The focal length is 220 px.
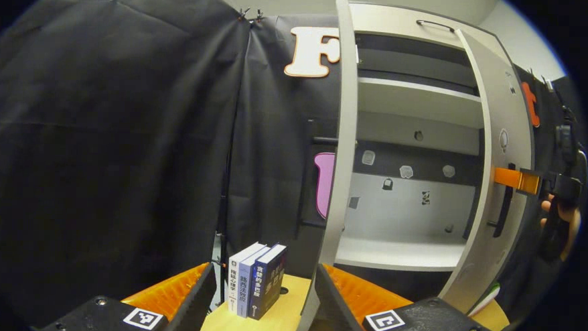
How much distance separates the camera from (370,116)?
0.653 meters

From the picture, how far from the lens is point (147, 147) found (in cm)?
43.3

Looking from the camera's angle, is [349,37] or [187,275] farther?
[349,37]

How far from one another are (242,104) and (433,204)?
76.5 cm

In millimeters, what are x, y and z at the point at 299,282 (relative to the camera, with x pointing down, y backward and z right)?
(564, -791, 36)

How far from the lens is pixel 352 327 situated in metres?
0.062

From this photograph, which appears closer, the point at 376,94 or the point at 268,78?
the point at 376,94

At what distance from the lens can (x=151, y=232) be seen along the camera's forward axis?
46.1 cm

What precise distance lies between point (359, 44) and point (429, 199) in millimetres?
564

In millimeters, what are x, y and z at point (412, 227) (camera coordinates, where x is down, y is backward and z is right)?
(224, -606, 398)

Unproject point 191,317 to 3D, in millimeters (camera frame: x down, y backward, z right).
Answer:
(86, -72, -48)

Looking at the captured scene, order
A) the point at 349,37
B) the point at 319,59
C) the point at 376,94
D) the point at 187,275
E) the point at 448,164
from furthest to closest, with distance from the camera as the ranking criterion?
1. the point at 319,59
2. the point at 448,164
3. the point at 376,94
4. the point at 349,37
5. the point at 187,275

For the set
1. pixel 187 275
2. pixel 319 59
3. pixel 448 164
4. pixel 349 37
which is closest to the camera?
pixel 187 275

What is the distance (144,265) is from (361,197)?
70.4 cm

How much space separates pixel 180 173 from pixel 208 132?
17.8cm

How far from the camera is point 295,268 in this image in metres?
0.805

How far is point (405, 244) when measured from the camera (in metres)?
0.503

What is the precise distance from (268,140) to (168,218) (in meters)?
0.457

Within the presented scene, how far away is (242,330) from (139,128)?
708 mm

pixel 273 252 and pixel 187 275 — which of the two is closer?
pixel 187 275

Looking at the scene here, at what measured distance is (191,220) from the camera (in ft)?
2.002

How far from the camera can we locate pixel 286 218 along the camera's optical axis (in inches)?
31.09

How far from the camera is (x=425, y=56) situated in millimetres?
444
